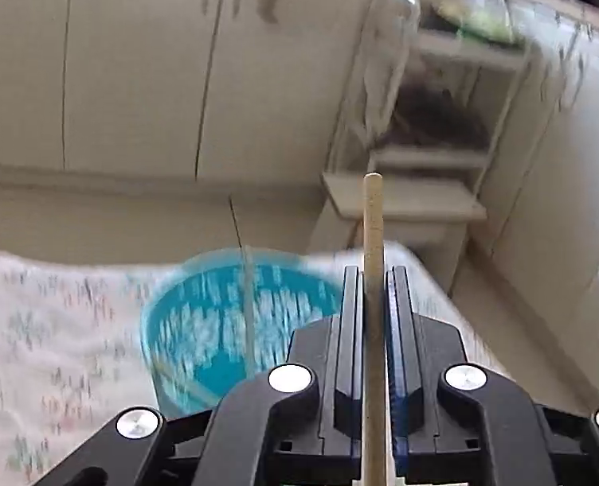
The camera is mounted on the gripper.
farther target (the point at (104,139), the basket @ (210,324)) ... The point at (104,139)
point-to-point distance the tabletop @ (52,356)–the basket @ (210,324) ... 0.20 meters
depth at the point at (257,127) ... 1.28 meters
depth of the tabletop @ (52,356) ... 0.39 meters
